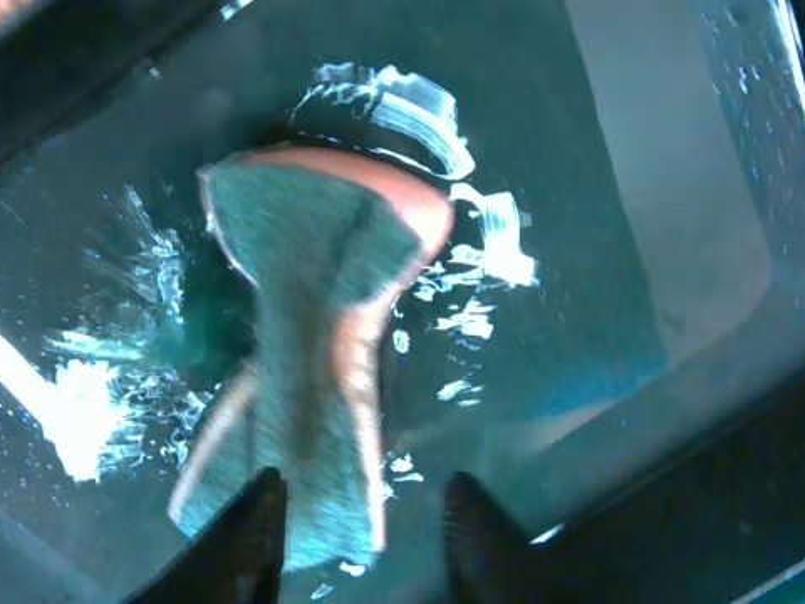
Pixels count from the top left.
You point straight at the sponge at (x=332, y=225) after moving 0.5 centimetres to the left and 4.0 centimetres up.
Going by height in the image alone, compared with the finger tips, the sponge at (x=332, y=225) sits higher.
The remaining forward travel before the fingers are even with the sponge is 2.8 centimetres.
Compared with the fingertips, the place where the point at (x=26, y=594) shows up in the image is lower.
